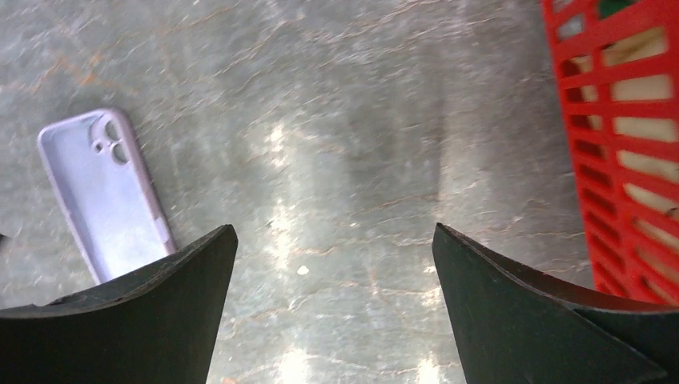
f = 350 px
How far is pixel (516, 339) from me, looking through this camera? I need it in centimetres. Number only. 8.1
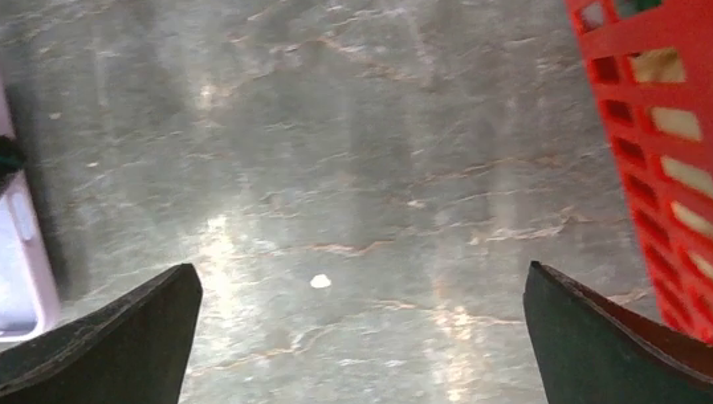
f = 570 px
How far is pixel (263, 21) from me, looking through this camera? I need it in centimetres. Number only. 23.7
